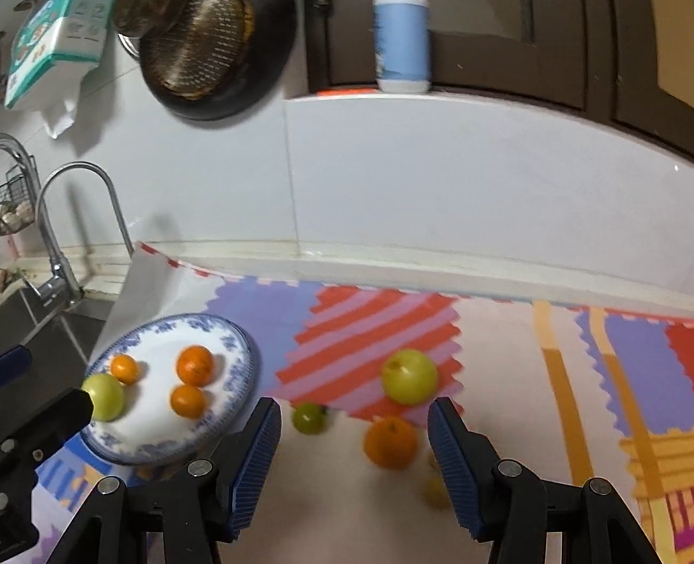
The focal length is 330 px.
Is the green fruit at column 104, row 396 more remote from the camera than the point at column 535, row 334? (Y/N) N
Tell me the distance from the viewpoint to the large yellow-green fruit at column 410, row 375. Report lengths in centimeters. 25.5 cm
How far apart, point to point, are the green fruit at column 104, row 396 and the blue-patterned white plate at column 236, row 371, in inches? 5.6 in
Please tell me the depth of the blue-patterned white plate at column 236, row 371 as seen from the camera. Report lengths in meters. 0.308 m
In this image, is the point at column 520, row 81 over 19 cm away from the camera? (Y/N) Y
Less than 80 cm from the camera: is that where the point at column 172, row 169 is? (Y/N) Y
